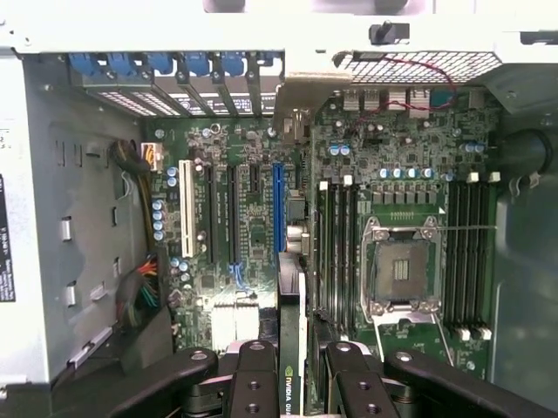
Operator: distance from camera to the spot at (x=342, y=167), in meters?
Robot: 0.314
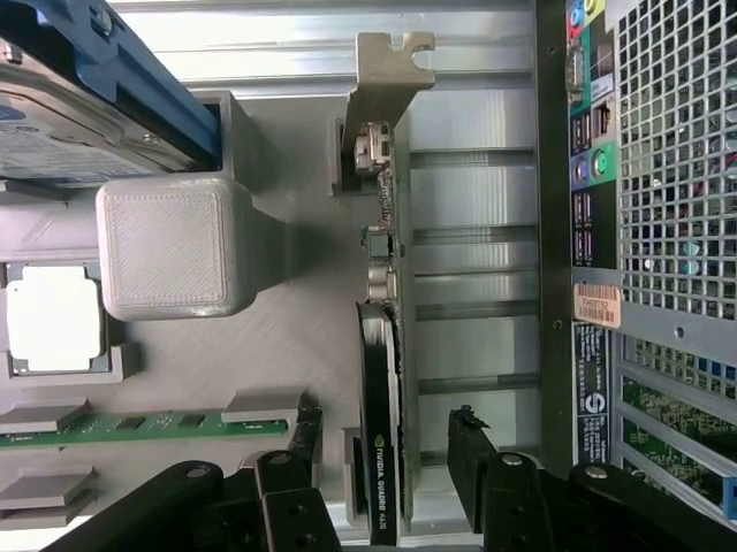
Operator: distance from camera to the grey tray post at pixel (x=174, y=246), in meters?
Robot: 0.088
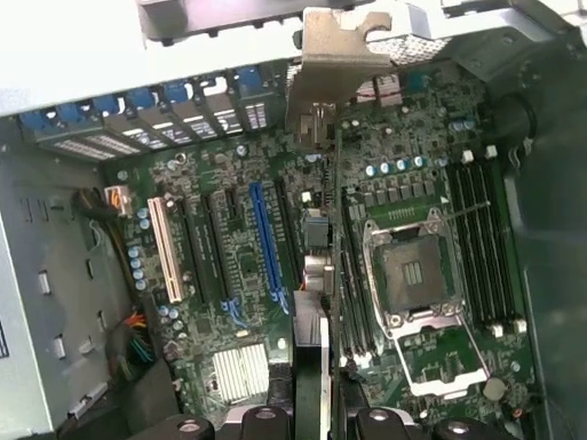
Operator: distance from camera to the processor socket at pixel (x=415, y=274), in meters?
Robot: 0.381
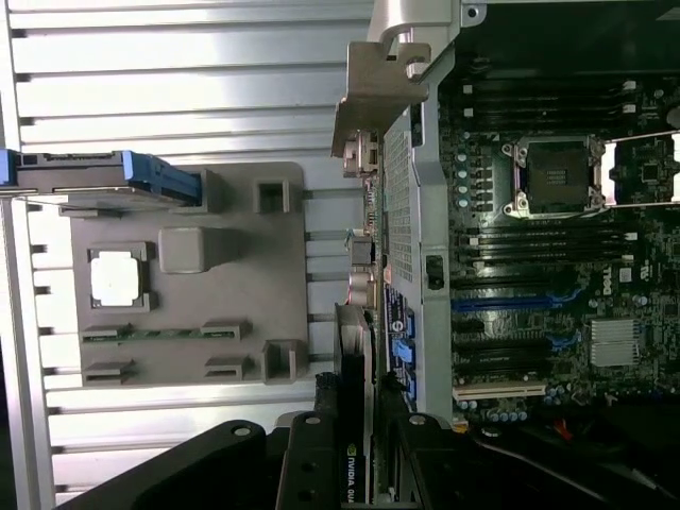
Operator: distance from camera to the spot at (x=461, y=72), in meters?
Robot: 0.362
